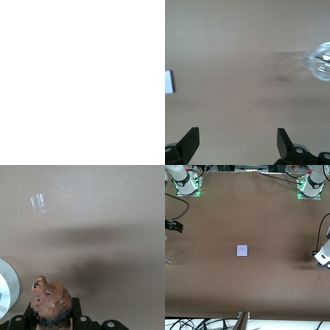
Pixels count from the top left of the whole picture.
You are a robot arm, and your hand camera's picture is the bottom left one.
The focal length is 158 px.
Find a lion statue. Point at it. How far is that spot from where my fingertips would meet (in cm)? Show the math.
Where the fingertips would meet: at (54, 306), depth ≈ 16.4 cm
Lion statue: at (50, 301), depth ≈ 12.8 cm
Forward = object depth − fingertip depth = 12.8 − 16.4 = -3.6 cm
Right of the fingertips ≈ -0.1 cm
Down from the fingertips ≈ -1.8 cm
Straight-line distance = √(forward² + right² + down²) = √((-3.6)² + (-0.1)² + (-1.8)²) = 4.0 cm
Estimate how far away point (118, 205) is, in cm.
23.7
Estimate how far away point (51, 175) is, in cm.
24.1
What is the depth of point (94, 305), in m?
0.280
